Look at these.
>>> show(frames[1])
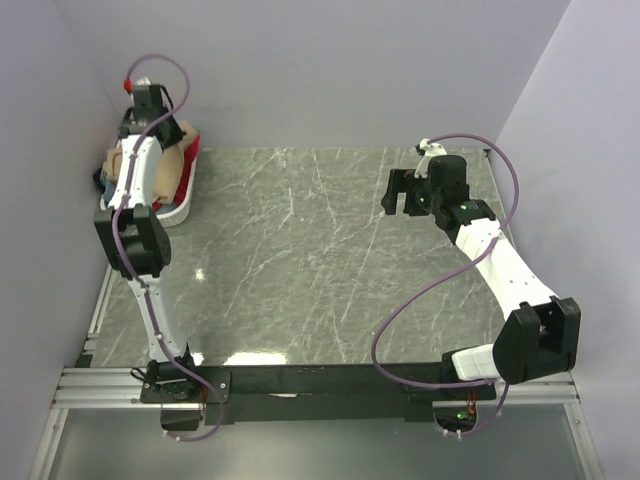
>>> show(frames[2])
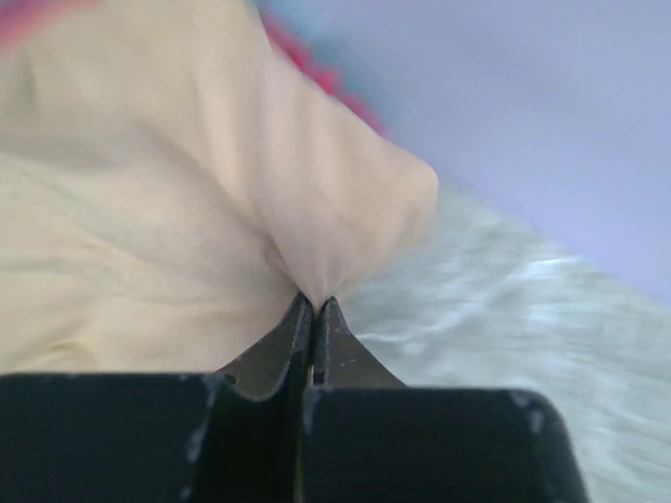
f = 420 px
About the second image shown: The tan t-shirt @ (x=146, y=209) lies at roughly twenty-six centimetres from the camera.
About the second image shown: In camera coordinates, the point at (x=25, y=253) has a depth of twenty-six centimetres.
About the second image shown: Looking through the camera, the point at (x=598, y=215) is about thirty-five centimetres away.
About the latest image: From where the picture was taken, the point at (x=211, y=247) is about twenty-seven centimetres away.
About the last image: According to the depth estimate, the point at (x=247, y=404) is four centimetres from the camera.
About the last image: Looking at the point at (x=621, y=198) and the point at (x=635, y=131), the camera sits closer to the point at (x=635, y=131).
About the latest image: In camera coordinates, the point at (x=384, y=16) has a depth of twenty-five centimetres.
